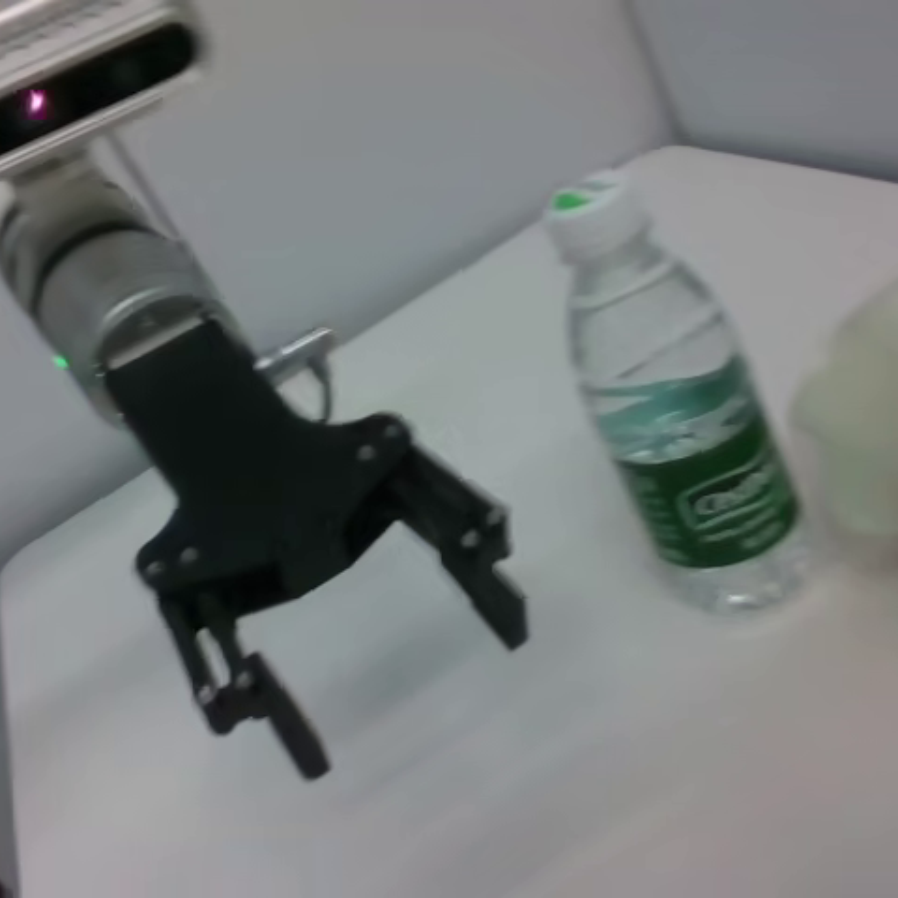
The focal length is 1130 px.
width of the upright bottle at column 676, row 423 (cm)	6
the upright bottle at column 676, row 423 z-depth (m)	0.40
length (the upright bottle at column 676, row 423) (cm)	18
